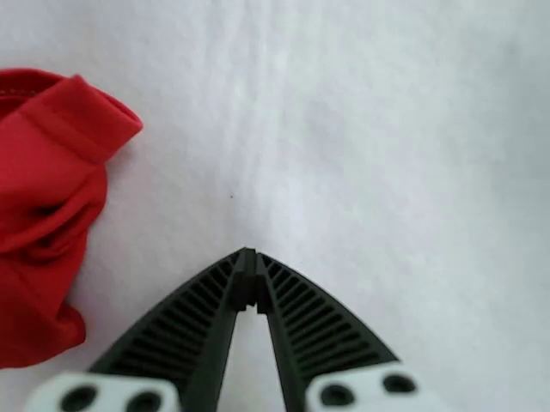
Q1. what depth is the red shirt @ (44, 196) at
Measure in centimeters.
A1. 11.6 centimeters from the camera.

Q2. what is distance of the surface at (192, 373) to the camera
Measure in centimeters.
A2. Around 8.1 centimeters.

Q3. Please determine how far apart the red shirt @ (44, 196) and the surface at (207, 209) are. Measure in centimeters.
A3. roughly 5.4 centimeters

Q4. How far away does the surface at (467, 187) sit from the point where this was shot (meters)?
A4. 0.130 meters.

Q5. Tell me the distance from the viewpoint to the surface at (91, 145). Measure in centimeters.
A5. About 11.6 centimeters.

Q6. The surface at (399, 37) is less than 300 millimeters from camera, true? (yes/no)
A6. yes

